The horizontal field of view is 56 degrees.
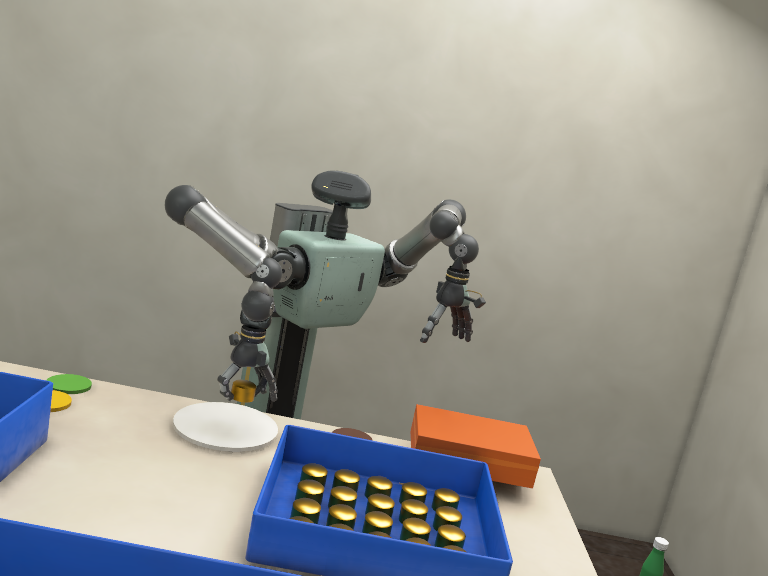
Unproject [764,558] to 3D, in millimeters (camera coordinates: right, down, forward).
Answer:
(1289, 916, 2469)

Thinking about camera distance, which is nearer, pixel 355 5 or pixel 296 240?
pixel 296 240

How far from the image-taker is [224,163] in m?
2.966

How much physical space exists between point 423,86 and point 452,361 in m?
1.147

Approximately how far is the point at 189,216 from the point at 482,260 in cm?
154.5

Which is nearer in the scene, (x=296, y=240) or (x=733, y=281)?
(x=296, y=240)

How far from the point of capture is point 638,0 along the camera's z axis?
2799 mm

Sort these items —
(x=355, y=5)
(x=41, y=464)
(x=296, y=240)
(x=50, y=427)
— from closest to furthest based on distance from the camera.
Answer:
(x=41, y=464), (x=50, y=427), (x=296, y=240), (x=355, y=5)

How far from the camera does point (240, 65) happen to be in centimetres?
288.2

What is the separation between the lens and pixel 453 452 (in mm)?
1743

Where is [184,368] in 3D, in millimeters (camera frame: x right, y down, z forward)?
(-865, 349, 3160)

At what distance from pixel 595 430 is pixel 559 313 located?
55.7cm

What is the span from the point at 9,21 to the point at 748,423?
3238 mm

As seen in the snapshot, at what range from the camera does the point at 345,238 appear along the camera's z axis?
225.9cm

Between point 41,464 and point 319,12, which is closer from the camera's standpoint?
point 41,464

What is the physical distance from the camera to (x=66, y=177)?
2993 mm

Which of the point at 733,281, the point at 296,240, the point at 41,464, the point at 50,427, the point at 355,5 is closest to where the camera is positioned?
the point at 41,464

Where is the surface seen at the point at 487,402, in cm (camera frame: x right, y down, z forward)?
(44.9, 49.7, 316.3)

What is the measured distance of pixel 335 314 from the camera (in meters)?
2.230

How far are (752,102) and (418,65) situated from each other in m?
1.323

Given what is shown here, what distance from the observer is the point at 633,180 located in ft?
9.663

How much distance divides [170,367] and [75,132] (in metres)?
1.048

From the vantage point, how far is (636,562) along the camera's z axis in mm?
3097
